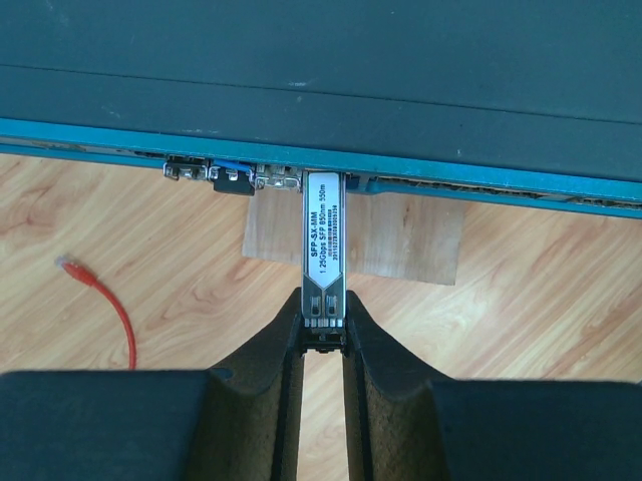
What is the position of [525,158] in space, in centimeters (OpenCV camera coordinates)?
(5.4, -2.3, 10.6)

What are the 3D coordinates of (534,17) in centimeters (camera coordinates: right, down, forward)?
(5.7, -6.3, 10.7)

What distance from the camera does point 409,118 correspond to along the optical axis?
107 millimetres

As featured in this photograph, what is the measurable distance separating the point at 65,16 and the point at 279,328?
0.108 metres

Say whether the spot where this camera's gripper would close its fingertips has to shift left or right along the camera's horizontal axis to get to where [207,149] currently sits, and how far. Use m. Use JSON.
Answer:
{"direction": "left", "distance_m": 0.033}

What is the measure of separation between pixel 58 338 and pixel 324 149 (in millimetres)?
435

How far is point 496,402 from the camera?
0.032m

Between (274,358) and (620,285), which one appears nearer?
(274,358)

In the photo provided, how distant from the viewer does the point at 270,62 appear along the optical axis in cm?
10.9

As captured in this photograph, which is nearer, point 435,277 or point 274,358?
point 274,358

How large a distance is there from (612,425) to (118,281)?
0.457m

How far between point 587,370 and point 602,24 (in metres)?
0.409

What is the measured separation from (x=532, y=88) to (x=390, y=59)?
0.040 metres

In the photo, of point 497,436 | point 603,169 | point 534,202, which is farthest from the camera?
point 534,202

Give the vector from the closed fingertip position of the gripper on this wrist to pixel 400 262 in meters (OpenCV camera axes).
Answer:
(0.076, -0.001, 0.254)

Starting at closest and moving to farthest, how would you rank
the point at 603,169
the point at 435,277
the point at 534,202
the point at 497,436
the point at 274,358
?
the point at 497,436 → the point at 274,358 → the point at 603,169 → the point at 534,202 → the point at 435,277

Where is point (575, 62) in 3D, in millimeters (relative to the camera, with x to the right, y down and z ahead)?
(68, -50, 106)

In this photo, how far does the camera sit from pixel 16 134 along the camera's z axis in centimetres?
11.1

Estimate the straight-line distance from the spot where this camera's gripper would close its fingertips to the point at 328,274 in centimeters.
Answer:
3.2

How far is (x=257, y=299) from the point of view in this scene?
1.356 ft

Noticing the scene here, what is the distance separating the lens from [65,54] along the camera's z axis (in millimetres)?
111

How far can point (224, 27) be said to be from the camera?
0.110m

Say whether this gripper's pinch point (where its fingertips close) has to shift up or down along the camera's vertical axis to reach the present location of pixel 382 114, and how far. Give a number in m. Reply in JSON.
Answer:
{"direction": "up", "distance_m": 0.056}

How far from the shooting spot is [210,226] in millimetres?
418

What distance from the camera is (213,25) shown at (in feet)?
0.360

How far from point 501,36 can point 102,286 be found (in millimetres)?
433
